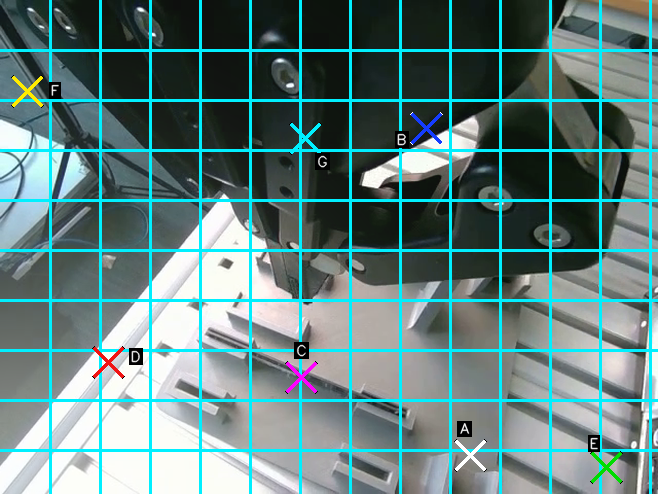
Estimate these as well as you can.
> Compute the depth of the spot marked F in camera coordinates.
Depth: 164.2 cm.
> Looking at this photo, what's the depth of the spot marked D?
I'd say 27.8 cm.
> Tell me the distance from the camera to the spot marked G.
Depth: 7.6 cm.
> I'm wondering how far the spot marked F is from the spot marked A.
roughly 206.9 cm
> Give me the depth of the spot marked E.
Approximately 25.8 cm.
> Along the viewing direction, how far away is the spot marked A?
25.3 cm.
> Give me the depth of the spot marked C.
Close to 26.4 cm.
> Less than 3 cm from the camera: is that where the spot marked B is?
No.
